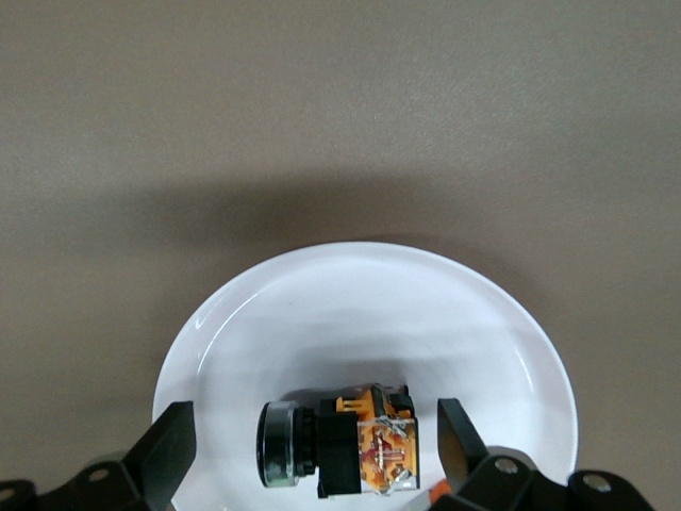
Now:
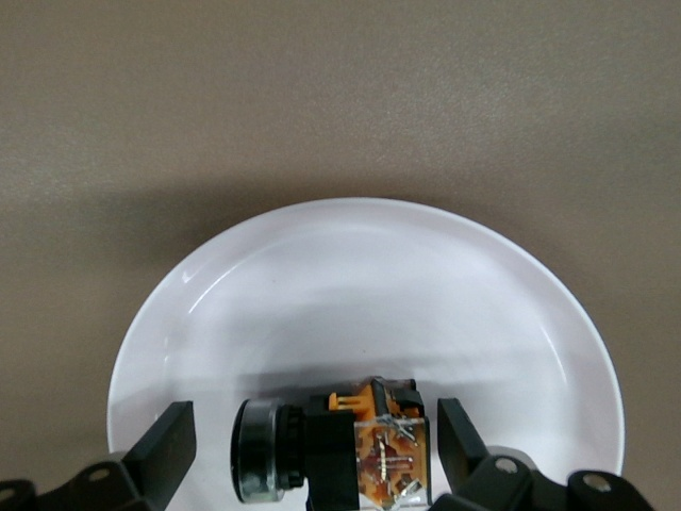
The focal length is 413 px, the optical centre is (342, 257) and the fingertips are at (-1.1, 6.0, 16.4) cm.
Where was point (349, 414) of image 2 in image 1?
[353, 415]
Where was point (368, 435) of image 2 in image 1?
[369, 433]
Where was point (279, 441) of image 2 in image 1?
[295, 436]
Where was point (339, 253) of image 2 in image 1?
[345, 283]
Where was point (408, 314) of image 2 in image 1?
[401, 331]
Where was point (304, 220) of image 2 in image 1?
[316, 256]
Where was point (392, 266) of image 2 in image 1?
[388, 292]
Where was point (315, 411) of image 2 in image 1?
[325, 412]
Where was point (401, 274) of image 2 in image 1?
[396, 298]
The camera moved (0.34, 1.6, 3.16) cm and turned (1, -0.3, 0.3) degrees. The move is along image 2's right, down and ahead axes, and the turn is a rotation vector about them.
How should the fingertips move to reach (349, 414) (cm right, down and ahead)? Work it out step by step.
Same point in image 1: (353, 415)
Lens distortion: small
Without the rotation = (353, 415) rotated by (-1, 0.3, -0.3) degrees = (356, 423)
Disparity in y = 423 - 414 = 9 px, too small to triangulate
Estimated depth: about 14.7 cm
Right of the camera = (x - centre x) * depth / focal length = (349 - 342) * 14.7 / 413 = 0.2 cm
Down from the camera = (y - centre y) * depth / focal length = (414 - 257) * 14.7 / 413 = 5.6 cm
Offset = (right, down, depth) - fingertips = (0.2, 5.6, 14.7) - (-1.1, 6.0, 16.4) = (1.3, -0.4, -1.7) cm
Between the fingers? yes
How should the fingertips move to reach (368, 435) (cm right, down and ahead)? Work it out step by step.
Same point in image 1: (369, 433)
Lens distortion: small
Without the rotation = (369, 433) rotated by (-1, 0.3, -0.3) degrees = (372, 441)
Disparity in y = 441 - 435 = 6 px, too small to triangulate
Estimated depth: about 14.4 cm
Right of the camera = (x - centre x) * depth / focal length = (368 - 342) * 14.4 / 413 = 0.9 cm
Down from the camera = (y - centre y) * depth / focal length = (435 - 257) * 14.4 / 413 = 6.2 cm
Offset = (right, down, depth) - fingertips = (0.9, 6.2, 14.4) - (-1.1, 6.0, 16.4) = (2.0, 0.2, -2.0) cm
Between the fingers? yes
